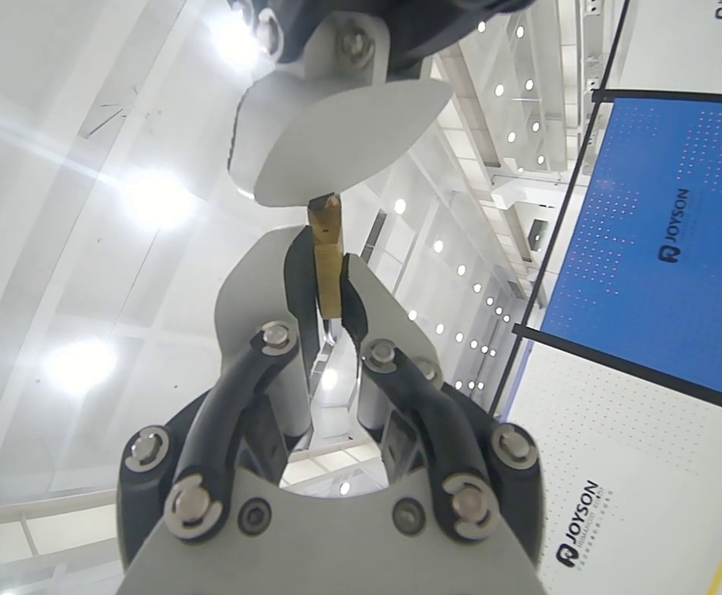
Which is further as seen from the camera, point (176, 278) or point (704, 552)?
point (176, 278)

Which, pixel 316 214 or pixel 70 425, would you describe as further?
pixel 70 425

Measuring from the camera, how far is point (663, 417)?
51.75 inches

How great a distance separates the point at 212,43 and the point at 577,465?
3671 millimetres

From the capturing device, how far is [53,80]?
2.121 meters

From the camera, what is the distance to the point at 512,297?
8.300m

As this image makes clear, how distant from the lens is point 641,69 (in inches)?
64.60

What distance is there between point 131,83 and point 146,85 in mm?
104

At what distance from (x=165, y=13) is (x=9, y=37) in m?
1.076

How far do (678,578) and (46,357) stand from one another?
3.677 m

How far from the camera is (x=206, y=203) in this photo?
126.10 inches

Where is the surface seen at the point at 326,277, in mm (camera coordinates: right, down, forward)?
(-12, -7, 126)

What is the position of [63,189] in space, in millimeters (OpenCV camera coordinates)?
(-2100, -751, 2335)

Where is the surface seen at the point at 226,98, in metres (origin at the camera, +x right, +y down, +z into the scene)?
(-1.215, -1.797, 3.048)

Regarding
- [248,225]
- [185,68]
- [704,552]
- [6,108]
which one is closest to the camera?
[704,552]

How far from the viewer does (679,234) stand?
4.595 feet

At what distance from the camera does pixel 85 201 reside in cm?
244.4

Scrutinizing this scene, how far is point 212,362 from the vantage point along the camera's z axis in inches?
157.84

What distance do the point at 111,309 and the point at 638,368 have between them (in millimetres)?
3598

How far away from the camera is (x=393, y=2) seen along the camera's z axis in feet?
0.302

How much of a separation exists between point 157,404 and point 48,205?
2.138m

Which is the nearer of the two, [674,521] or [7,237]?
[674,521]

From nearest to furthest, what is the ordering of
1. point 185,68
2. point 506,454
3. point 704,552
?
point 506,454 → point 704,552 → point 185,68
